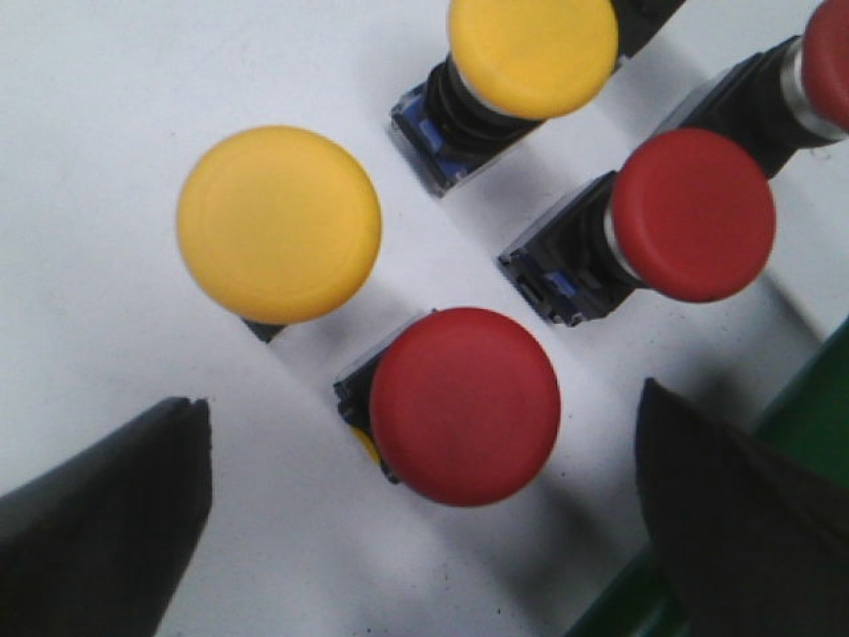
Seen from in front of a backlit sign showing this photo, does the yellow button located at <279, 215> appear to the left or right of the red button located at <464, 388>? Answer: left
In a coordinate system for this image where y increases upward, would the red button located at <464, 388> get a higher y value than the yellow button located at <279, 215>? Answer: no
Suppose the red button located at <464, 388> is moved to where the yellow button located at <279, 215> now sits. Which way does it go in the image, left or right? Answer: left
